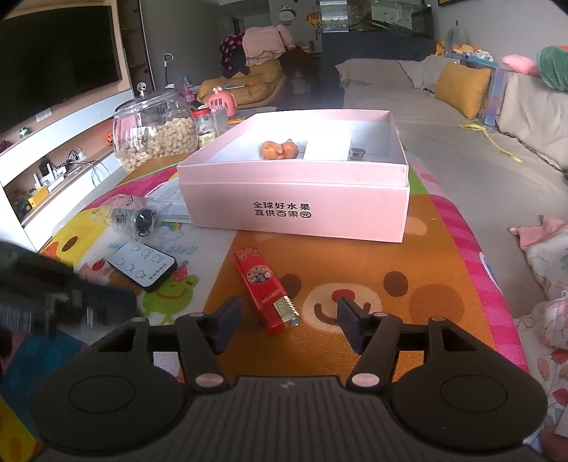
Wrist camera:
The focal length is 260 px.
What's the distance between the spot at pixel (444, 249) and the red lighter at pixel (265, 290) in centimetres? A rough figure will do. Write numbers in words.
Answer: fifteen centimetres
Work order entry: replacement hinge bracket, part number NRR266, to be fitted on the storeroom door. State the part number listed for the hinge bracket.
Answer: Part number NRR266
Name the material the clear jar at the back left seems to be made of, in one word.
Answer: Glass
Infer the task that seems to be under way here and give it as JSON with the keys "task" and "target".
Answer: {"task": "picking up a small object from the table", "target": "small red item with a metallic end"}
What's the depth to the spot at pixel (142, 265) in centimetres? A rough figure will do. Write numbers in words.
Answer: twenty-two centimetres
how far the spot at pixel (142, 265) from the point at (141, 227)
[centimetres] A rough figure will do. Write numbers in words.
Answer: five centimetres
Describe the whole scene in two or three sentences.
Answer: A black gripper reaches over a table with a colourful covering, where a small red item with a metallic end lies between its fingers. Behind it are an open pink and white container and a clear jar full of small pale pieces. Further back is a lived-in room with a sofa, cushions and other household things.
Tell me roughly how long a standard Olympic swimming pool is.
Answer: A standard Olympic swimming pool is 50 metres long.
